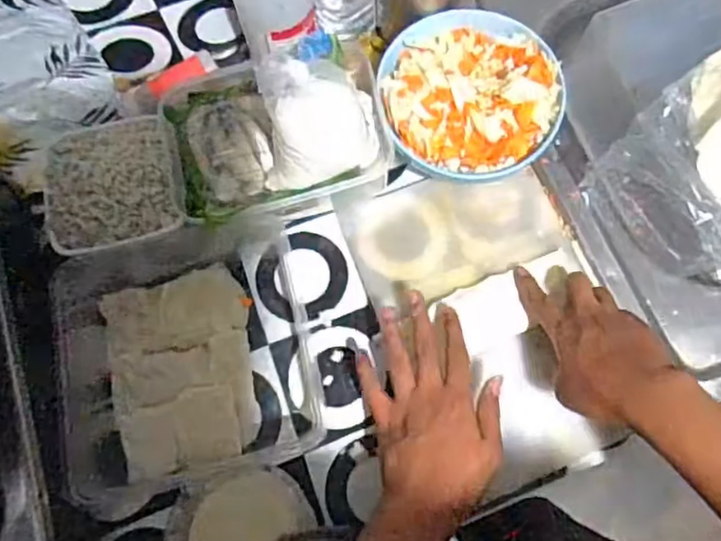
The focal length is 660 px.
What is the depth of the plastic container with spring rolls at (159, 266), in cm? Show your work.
Edge pixels: (60, 396), (307, 333)
Actual span ≈ 22.2 cm
Span in the image = √((307 − 60)² + (396 − 333)²) = 255 px
Depth = focal length × actual span / span in the image = 660 × 22.2 / 255 = 57.5 cm
